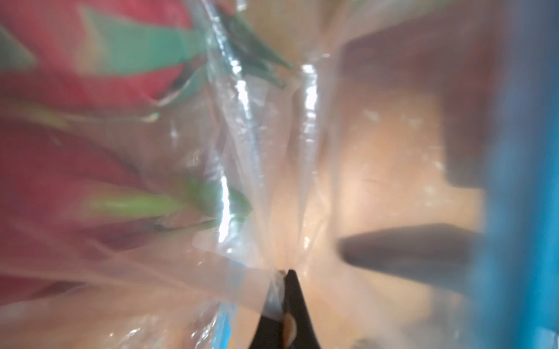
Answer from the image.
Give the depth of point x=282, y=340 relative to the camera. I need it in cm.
6.4 cm from the camera.

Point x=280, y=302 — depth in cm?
7.6 cm from the camera.

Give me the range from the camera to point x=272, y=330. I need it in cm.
Estimated at 6.5 cm.

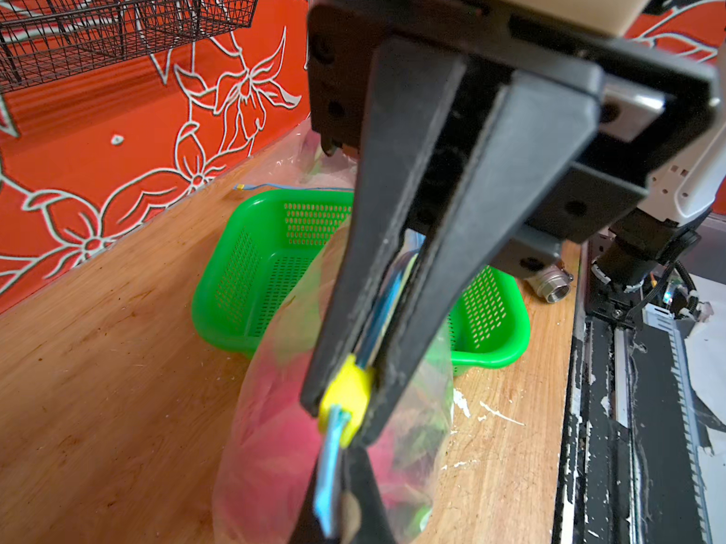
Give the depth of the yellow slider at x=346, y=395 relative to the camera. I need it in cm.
6.4 cm from the camera.

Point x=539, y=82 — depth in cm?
7.0 cm from the camera.

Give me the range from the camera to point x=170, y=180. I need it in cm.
Estimated at 60.3 cm.

